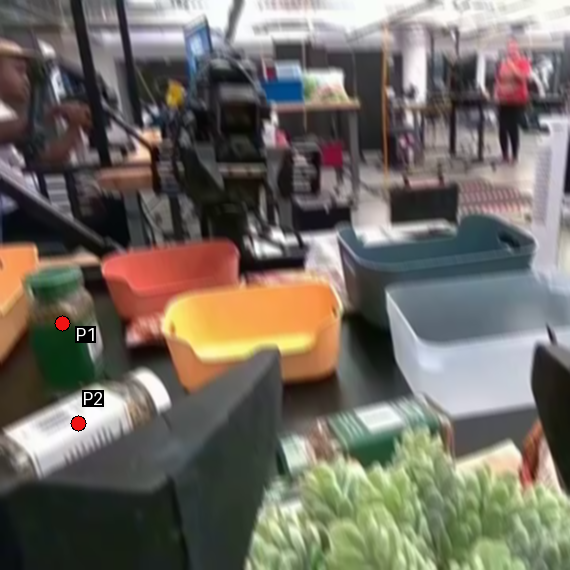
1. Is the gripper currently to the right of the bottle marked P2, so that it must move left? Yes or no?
Yes
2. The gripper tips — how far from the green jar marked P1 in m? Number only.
0.397
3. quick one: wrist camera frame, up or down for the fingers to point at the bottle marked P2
down
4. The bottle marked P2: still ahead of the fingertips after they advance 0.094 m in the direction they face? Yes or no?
Yes
